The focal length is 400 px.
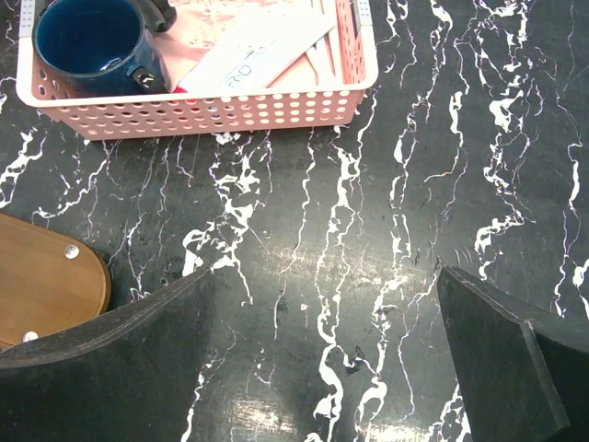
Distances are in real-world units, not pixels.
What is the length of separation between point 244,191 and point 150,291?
5.05 inches

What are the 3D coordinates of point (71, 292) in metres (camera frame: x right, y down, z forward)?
(-0.188, 0.061, 0.355)

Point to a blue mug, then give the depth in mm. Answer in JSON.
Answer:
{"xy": [95, 41], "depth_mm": 399}

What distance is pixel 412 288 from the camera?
0.379 m

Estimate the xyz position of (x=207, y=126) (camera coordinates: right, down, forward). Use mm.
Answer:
(-84, -92, 402)

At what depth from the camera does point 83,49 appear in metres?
0.394

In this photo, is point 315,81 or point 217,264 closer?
point 217,264

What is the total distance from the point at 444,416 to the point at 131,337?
34.9 cm

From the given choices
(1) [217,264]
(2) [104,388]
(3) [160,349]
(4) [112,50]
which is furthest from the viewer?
(4) [112,50]

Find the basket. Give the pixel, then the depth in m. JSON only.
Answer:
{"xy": [218, 109], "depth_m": 0.366}

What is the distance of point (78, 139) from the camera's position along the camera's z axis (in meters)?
0.420

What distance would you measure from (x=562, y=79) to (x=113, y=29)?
48.5 centimetres

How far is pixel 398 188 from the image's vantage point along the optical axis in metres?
0.405

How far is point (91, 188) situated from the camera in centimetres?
40.7

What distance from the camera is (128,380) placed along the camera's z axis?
88 millimetres

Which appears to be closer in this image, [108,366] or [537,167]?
[108,366]

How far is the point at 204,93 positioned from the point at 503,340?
307mm

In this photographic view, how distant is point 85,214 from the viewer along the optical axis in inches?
15.76

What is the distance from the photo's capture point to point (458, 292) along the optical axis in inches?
4.78
